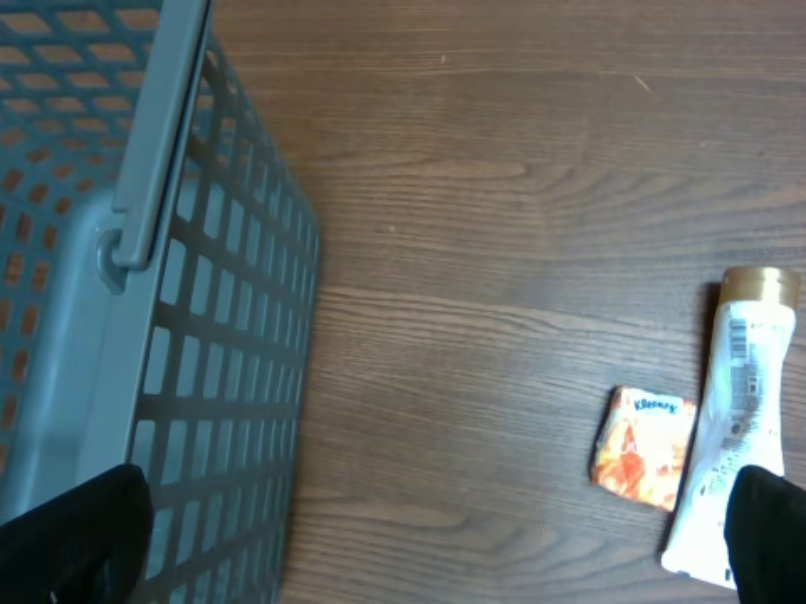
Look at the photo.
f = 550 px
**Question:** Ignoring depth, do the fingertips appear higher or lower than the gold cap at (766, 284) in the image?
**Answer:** Lower

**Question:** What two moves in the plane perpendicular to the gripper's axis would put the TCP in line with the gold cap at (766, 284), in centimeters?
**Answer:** Right 22.4 cm, then down 7.5 cm

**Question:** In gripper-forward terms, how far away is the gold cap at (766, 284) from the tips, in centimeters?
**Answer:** Approximately 25.9 cm

